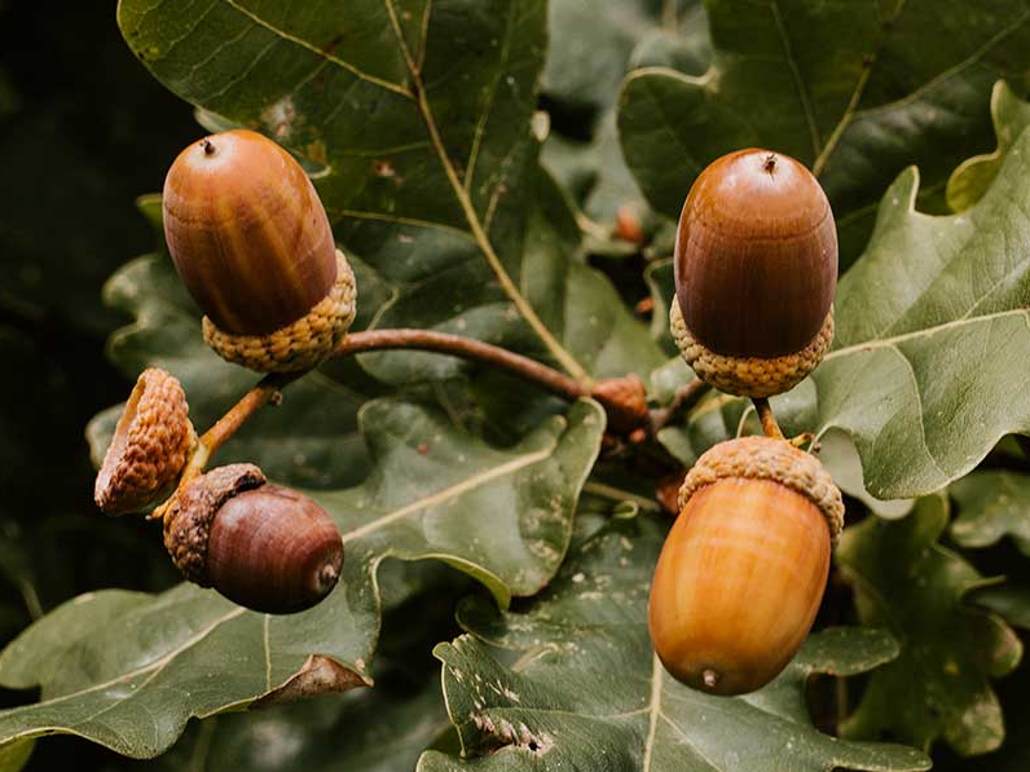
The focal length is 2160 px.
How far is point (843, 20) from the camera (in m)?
0.29
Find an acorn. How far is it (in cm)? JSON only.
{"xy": [742, 564], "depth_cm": 22.3}
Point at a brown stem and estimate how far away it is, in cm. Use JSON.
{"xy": [465, 352], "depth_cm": 26.9}
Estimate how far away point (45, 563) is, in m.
0.36
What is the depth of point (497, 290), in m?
0.29
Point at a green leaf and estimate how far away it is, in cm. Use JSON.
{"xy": [1015, 305], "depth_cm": 24.8}
